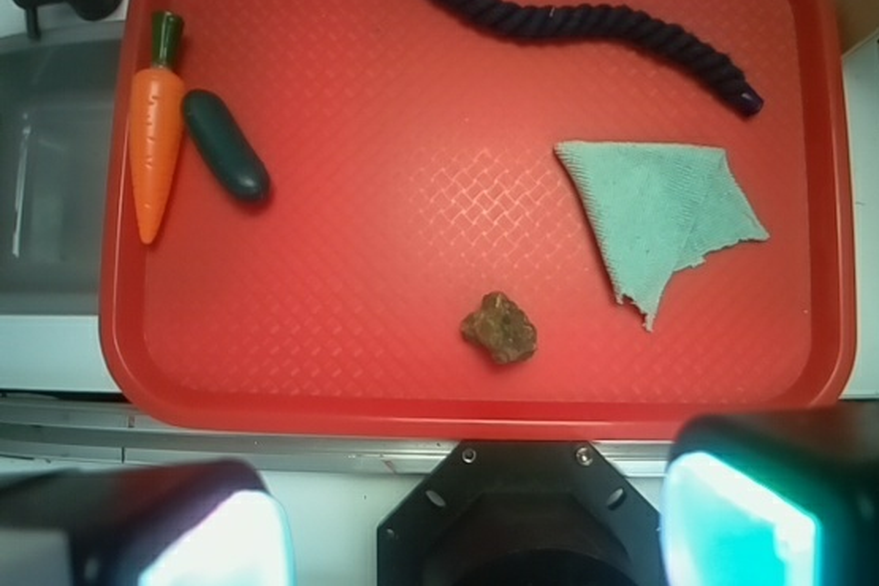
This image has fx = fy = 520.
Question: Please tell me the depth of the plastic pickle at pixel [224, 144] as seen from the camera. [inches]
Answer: approx. 10.4 inches

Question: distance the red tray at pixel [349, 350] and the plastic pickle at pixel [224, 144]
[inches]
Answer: approx. 4.9 inches

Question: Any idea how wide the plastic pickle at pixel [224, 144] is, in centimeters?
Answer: approx. 2.4 centimeters

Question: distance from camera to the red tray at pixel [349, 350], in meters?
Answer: approx. 0.279 meters

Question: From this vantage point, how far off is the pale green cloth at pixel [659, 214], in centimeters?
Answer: approx. 28.1 centimeters

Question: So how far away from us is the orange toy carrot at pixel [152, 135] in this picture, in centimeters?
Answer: approx. 26.5 centimeters

